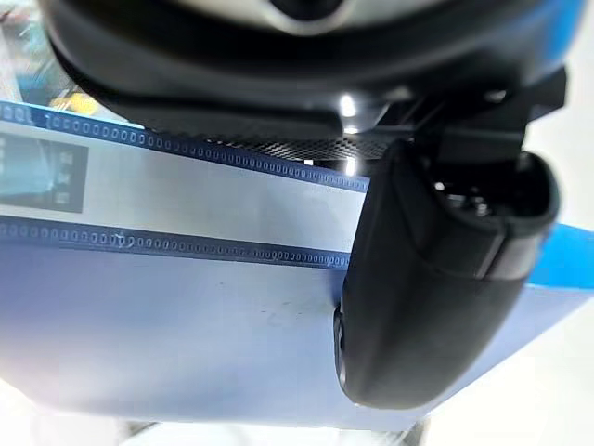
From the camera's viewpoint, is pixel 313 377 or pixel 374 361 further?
pixel 313 377

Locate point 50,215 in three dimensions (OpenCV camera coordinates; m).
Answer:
(-0.064, -0.006, 0.068)

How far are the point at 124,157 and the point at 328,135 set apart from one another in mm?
53

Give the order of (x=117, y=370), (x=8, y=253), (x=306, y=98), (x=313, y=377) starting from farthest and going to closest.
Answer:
1. (x=313, y=377)
2. (x=117, y=370)
3. (x=8, y=253)
4. (x=306, y=98)

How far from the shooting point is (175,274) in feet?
0.275

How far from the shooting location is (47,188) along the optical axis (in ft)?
0.221

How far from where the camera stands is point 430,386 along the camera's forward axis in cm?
7.5

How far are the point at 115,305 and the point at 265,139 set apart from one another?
0.074 m

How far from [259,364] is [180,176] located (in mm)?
99

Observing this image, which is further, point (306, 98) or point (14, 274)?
point (14, 274)

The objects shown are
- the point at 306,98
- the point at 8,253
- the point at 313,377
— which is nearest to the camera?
the point at 306,98

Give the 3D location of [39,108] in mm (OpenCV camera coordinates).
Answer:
(-67, -32, 67)

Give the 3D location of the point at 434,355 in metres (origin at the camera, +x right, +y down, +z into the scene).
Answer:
(0.030, 0.028, 0.065)

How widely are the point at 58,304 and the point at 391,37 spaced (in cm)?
11.5

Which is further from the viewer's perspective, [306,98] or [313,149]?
[313,149]

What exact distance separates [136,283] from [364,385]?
74 millimetres

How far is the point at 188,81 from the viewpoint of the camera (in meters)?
0.046

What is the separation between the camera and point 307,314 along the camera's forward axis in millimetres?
108

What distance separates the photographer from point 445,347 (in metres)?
0.063

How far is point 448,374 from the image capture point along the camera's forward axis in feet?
0.234

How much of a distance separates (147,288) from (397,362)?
0.076 m

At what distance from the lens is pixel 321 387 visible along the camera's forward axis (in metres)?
0.160

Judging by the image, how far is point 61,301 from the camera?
8.7 cm
